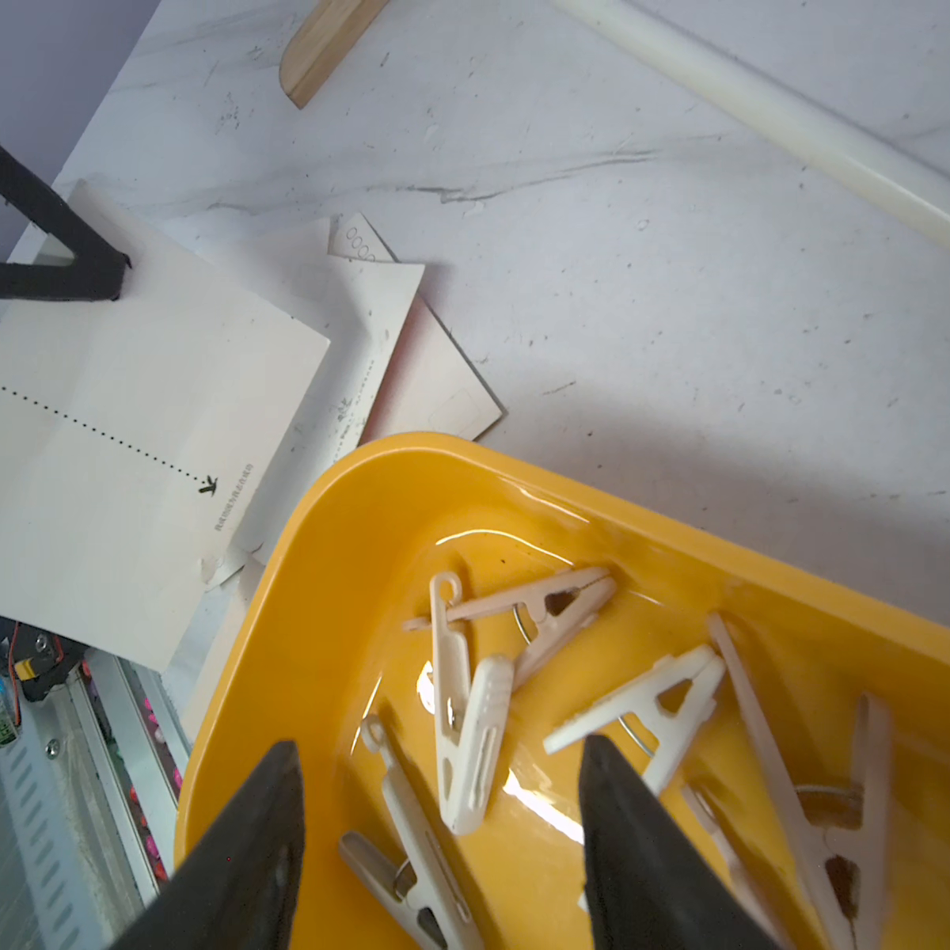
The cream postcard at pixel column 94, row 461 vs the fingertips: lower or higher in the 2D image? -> Higher.
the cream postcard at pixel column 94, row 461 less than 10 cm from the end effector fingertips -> No.
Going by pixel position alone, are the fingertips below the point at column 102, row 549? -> Yes.
